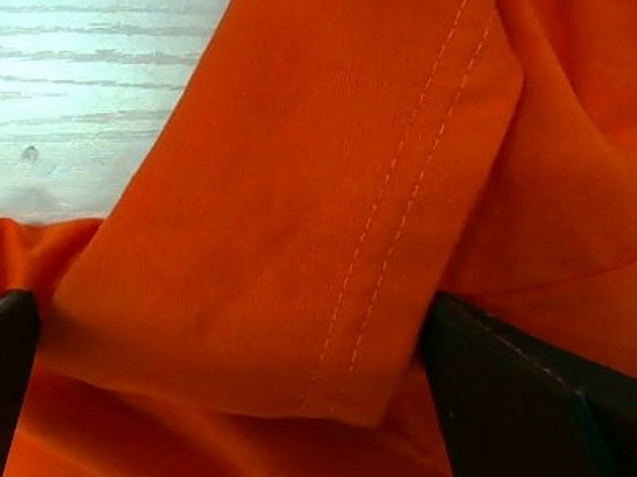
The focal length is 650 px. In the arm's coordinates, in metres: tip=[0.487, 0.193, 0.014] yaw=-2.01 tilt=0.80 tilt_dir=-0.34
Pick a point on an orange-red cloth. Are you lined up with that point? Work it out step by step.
Orange-red cloth: pixel (470, 87)
Going straight down, the gripper lands at: (223, 305)
Offset right in the image ≈ 0.054 m
Offset up in the image ≈ 0.048 m
Image right, in the arm's axes = (cos(yaw), sin(yaw)) = (cos(-2.01), sin(-2.01)) = (-0.425, -0.905)
Image up, in the arm's axes = (-sin(yaw), cos(yaw)) = (0.905, -0.425)
Move = offset right × image right + offset up × image up = 0.054 × (-0.425, -0.905) + 0.048 × (0.905, -0.425) = (0.020, -0.069) m
New position = tip + move = (0.487, 0.193) + (0.020, -0.069) = (0.507, 0.124) m
Distance to move = √(0.020² + (-0.069)²) = 0.072 m
Lined up (within 0.02 m)? 0.072 ≥ 0.02, so no
